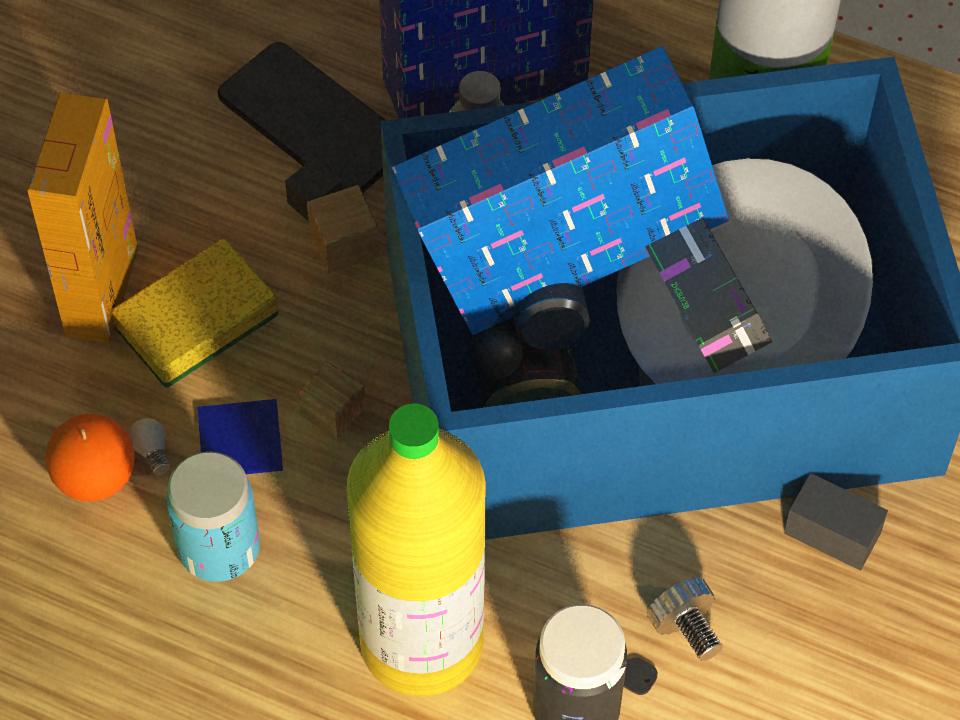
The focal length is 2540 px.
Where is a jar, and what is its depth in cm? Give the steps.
Pixel: (213, 516)
Opposite edges: (171, 523), (254, 509)
Apparent size = sqrt((254 - 171)^2 + (523 - 509)^2) = 84 px
Physical size: about 5.8 cm
Depth = focal length * physical size / apparent size = 2540 * 5.8 / 84 = 175.4 cm
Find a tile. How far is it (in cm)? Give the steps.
Pixel: (243, 434)
Opposite edges: (200, 442), (279, 434)
Apparent size = sqrt((279 - 200)^2 + (442 - 434)^2) = 79 px
Physical size: about 5.9 cm
Depth = focal length * physical size / apparent size = 2540 * 5.9 / 79 = 189.7 cm
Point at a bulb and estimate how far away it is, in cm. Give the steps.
Pixel: (150, 443)
Opposite edges: (141, 419), (161, 473)
Apparent size = sqrt((161 - 141)^2 + (473 - 419)^2) = 58 px
Physical size: about 4.3 cm
Depth = focal length * physical size / apparent size = 2540 * 4.3 / 58 = 188.3 cm
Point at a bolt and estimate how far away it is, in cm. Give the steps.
Pixel: (687, 616)
Opposite edges: (669, 589), (713, 655)
Apparent size = sqrt((713 - 669)^2 + (655 - 589)^2) = 79 px
Physical size: about 5.5 cm
Depth = focal length * physical size / apparent size = 2540 * 5.5 / 79 = 176.8 cm
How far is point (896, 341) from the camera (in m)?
1.911
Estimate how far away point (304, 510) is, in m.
1.859
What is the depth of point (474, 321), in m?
1.799
